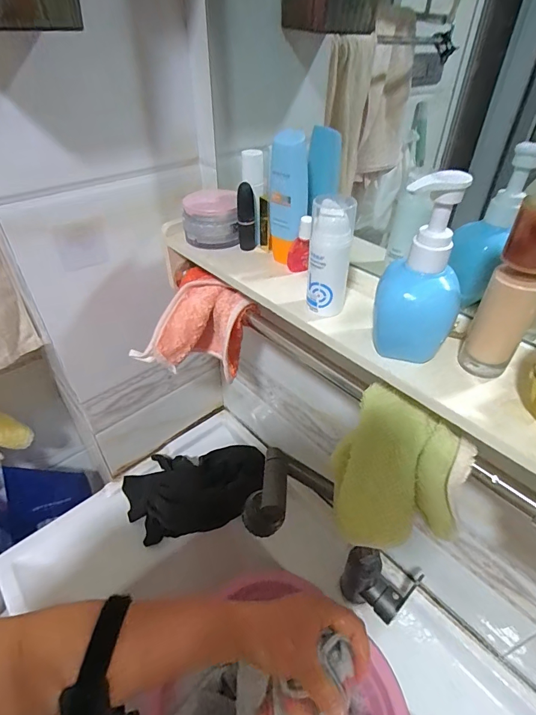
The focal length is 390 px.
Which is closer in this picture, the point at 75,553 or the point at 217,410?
the point at 75,553

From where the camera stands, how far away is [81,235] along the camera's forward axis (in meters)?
0.496

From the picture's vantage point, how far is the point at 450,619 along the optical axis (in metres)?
0.560

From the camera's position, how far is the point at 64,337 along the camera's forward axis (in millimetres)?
562

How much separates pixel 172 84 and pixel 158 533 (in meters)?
0.693

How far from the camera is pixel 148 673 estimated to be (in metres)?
0.326

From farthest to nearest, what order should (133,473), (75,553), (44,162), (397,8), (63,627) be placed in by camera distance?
1. (397,8)
2. (133,473)
3. (75,553)
4. (44,162)
5. (63,627)

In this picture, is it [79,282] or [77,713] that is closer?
[77,713]

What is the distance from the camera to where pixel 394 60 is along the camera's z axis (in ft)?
2.983

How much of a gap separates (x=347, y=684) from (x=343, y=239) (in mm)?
385

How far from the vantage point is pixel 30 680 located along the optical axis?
0.297 m

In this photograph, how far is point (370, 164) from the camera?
3.474 ft

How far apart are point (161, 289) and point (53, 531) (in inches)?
18.40

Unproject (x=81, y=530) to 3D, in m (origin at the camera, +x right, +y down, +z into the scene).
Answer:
(-0.332, 0.308, 0.688)

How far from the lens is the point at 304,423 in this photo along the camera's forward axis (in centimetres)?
64.4

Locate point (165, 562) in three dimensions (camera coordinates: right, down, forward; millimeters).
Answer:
(-178, 356, 673)

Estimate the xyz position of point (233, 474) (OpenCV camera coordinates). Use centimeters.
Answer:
(-6.2, 21.1, 69.4)

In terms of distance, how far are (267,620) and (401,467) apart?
7.17 inches

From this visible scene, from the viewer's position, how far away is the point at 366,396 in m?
0.356

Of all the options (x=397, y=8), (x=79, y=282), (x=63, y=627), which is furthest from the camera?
(x=397, y=8)

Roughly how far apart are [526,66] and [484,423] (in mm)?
2592

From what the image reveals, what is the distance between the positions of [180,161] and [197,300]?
20.3 centimetres
